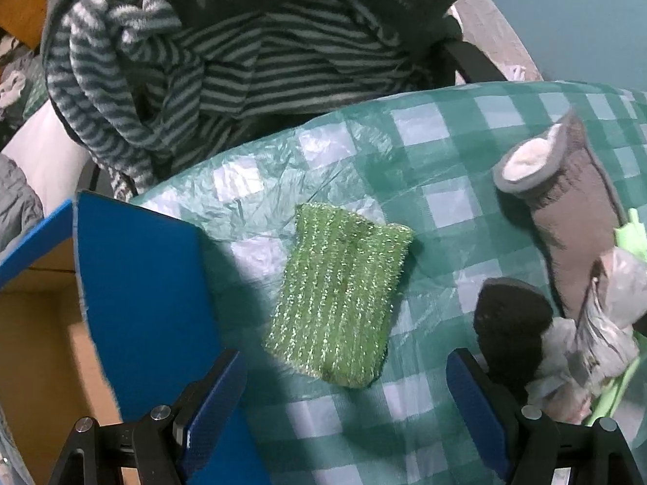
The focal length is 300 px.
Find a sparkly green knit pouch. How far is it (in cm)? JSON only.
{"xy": [342, 297], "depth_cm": 17.6}
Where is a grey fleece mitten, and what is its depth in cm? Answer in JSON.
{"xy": [576, 220], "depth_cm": 13.4}
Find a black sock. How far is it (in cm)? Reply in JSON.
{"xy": [512, 327], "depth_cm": 15.0}
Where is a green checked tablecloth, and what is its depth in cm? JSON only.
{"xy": [396, 468], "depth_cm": 18.4}
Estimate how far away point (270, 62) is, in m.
0.307
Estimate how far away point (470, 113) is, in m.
0.189
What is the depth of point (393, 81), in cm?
37.3
